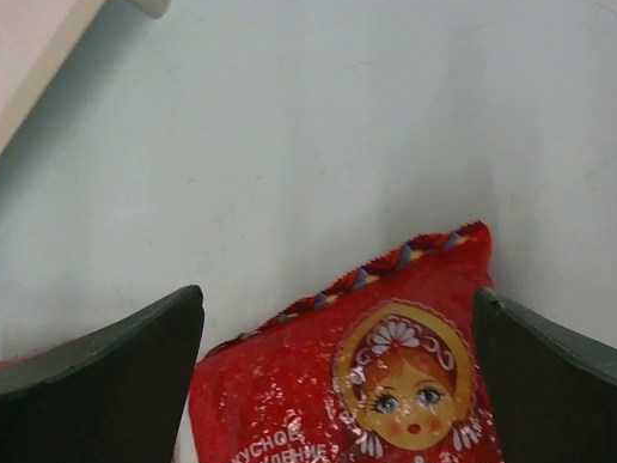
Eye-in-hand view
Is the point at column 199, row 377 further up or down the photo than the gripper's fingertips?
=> Down.
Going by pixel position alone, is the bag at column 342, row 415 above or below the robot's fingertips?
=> Below.
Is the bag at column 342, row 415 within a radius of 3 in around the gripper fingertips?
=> No.
